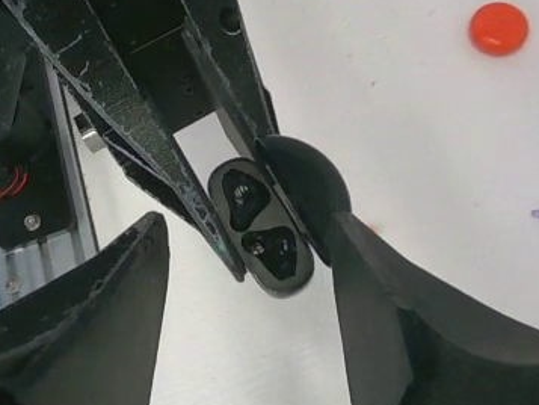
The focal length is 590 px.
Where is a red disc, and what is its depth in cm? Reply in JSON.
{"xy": [500, 27], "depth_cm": 50.6}
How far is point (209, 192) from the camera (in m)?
0.200
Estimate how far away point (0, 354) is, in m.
0.060
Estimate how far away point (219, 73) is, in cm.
19.9
